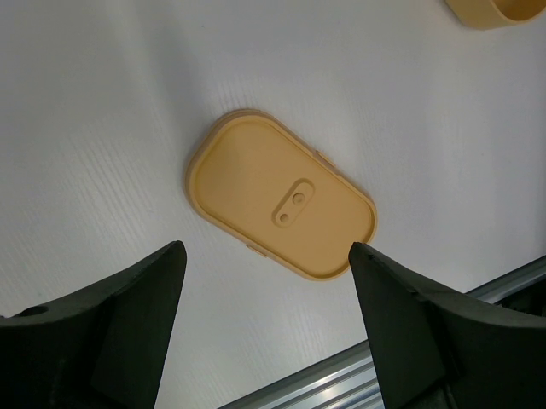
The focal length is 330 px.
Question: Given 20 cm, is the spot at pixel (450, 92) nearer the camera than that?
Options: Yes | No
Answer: No

